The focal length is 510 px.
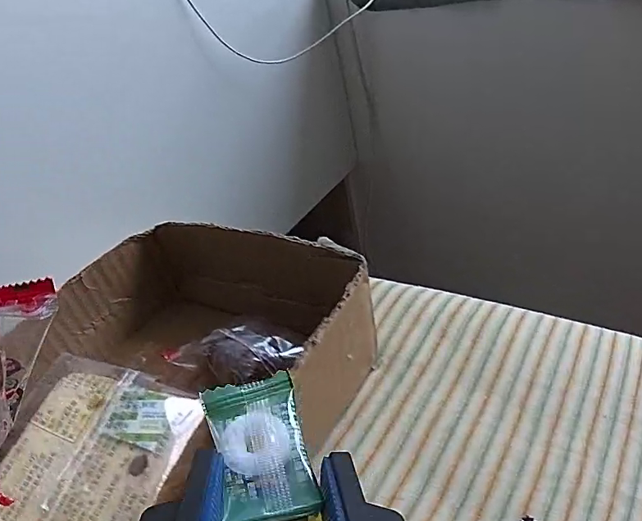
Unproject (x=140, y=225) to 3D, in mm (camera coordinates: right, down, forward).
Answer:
(-168, -36, 455)

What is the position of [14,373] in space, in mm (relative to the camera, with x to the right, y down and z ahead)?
(-98, 33, 137)

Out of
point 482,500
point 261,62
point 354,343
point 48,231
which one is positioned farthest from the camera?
point 261,62

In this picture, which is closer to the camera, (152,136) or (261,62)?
(152,136)

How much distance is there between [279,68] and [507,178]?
13.37 inches

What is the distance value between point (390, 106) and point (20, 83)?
0.519 metres

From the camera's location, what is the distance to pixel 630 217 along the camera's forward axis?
59.1 centimetres

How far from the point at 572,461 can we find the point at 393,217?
649 mm

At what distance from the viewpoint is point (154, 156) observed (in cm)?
45.7

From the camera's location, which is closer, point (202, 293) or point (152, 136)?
point (202, 293)

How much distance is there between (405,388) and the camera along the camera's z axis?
9.85 inches

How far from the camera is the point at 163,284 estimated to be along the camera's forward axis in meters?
0.335

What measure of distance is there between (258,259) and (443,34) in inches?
19.07

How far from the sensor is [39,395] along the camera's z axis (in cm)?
20.1

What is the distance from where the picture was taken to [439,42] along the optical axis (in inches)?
24.38

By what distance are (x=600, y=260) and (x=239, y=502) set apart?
69.0 centimetres

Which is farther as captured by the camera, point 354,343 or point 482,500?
point 354,343

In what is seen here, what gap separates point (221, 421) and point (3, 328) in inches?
2.95

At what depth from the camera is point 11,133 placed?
32.6 cm

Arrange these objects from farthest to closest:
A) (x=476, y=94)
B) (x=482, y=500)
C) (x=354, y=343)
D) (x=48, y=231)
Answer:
(x=476, y=94) > (x=48, y=231) > (x=354, y=343) > (x=482, y=500)

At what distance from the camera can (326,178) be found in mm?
737

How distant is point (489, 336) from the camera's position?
10.57 inches

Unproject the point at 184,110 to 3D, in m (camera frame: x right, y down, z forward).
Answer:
(-0.132, -0.155, 0.481)
